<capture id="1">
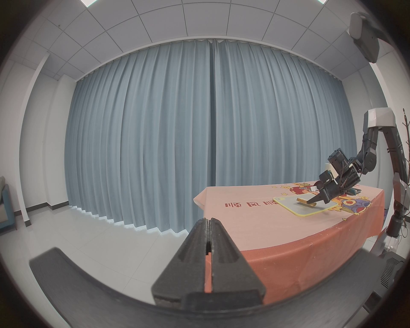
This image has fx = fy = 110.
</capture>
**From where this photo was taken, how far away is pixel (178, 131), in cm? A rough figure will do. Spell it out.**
One hundred twenty-three centimetres

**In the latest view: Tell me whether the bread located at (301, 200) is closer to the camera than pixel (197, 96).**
Yes

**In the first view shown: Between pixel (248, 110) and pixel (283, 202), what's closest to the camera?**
Pixel (283, 202)

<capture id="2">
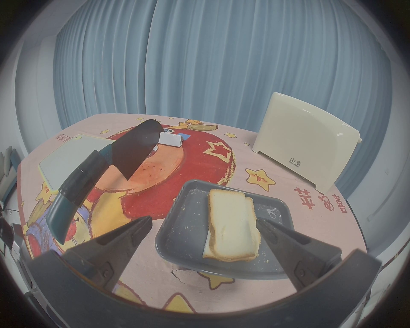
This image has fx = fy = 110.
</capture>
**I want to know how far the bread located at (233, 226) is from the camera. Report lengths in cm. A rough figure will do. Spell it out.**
Ten centimetres

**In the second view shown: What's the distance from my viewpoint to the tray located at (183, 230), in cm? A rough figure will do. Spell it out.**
Eleven centimetres

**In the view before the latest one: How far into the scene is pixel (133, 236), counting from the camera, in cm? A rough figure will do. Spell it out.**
One hundred seven centimetres

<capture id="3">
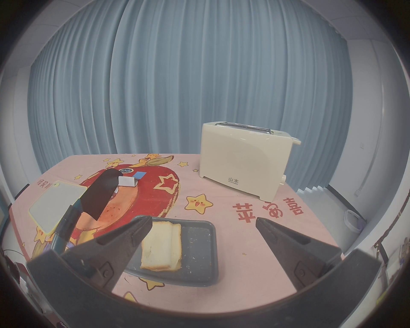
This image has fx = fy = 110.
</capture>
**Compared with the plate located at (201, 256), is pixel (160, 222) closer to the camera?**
No

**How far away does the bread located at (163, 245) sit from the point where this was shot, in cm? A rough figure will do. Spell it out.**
Thirteen centimetres

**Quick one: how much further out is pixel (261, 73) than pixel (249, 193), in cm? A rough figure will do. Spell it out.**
Forty-three centimetres

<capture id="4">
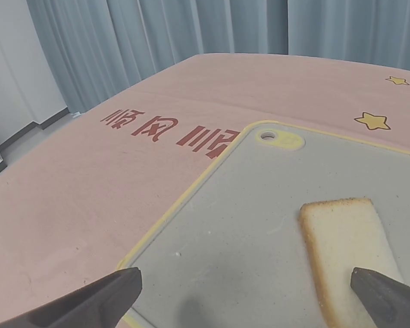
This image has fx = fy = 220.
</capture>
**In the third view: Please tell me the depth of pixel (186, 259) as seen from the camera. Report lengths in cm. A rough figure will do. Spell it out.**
Thirteen centimetres

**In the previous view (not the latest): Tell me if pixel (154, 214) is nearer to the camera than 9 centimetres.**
No

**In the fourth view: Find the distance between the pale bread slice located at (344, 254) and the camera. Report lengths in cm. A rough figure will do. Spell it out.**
Nine centimetres

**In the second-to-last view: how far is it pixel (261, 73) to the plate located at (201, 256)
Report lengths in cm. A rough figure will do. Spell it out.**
One hundred eighteen centimetres

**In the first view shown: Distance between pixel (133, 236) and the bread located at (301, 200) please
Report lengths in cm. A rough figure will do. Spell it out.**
One hundred sixty-four centimetres

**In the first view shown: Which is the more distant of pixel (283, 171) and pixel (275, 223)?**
Pixel (283, 171)

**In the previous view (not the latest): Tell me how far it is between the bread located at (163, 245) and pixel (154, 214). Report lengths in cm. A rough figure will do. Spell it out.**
Nine centimetres

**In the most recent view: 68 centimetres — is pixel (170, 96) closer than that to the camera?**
Yes

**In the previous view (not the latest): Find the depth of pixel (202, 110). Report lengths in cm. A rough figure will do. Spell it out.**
Eighty-four centimetres

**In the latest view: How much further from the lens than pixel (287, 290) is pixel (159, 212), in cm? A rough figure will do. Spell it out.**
Seven centimetres

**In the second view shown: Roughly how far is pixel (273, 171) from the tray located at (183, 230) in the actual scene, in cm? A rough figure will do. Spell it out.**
Twenty-two centimetres

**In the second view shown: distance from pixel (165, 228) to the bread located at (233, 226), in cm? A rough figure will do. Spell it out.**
Seven centimetres

